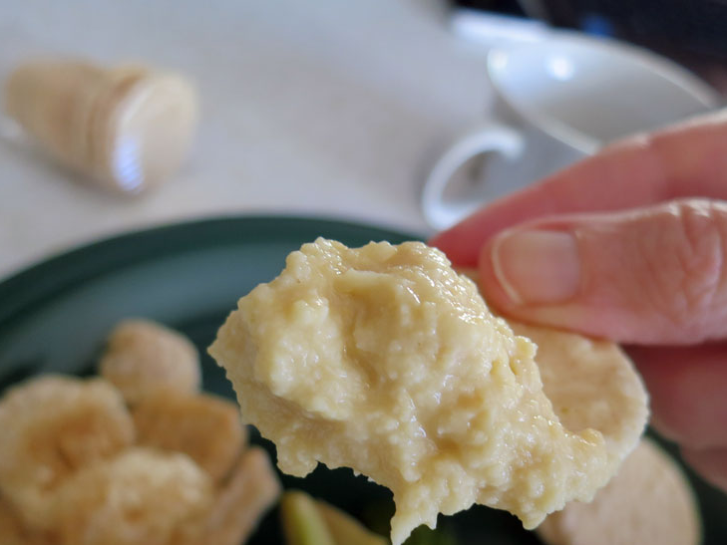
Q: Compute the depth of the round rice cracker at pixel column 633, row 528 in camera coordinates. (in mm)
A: 271 mm, roughly.
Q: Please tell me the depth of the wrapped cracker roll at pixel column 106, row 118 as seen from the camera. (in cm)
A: Roughly 26.9 cm.
